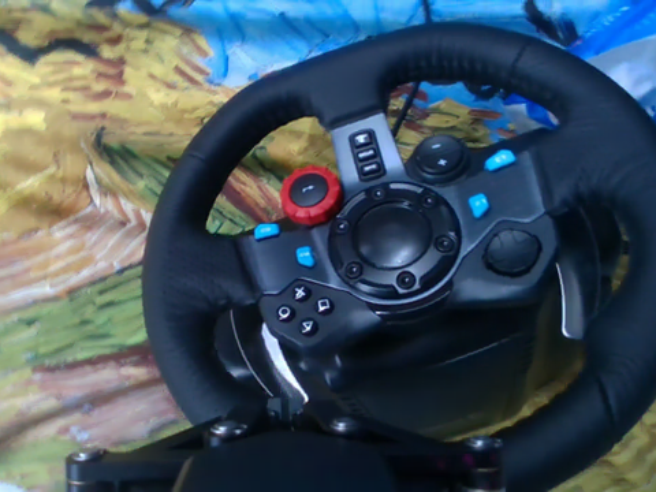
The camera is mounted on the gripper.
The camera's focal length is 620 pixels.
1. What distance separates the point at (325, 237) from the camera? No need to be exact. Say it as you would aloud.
thirty-three centimetres
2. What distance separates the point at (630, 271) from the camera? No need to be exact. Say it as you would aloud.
twenty-eight centimetres
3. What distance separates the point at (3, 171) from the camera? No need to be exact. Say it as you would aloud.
forty-seven centimetres
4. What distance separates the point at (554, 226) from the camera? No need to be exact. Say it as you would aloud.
thirty centimetres
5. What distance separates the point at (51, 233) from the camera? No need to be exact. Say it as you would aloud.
forty-eight centimetres
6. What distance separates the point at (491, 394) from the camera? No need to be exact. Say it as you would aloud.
forty centimetres
